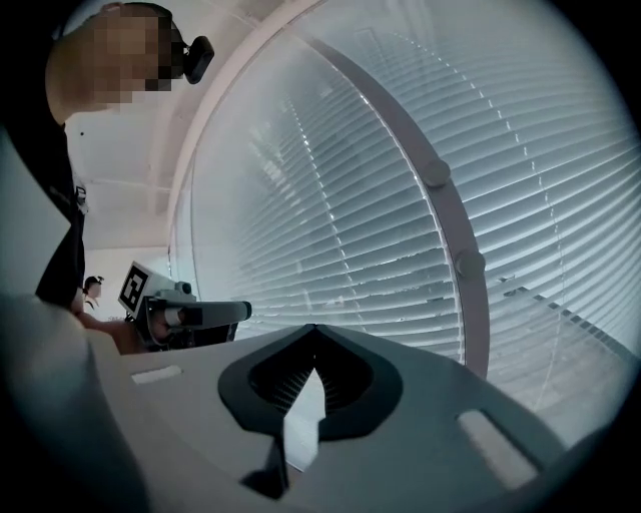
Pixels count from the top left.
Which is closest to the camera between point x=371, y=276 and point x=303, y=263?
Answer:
point x=371, y=276
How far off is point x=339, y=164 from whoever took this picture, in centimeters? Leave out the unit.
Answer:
25.7
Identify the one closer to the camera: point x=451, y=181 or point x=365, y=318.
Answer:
point x=451, y=181
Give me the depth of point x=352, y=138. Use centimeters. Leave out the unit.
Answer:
23.6
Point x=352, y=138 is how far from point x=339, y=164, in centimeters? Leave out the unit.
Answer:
5.5
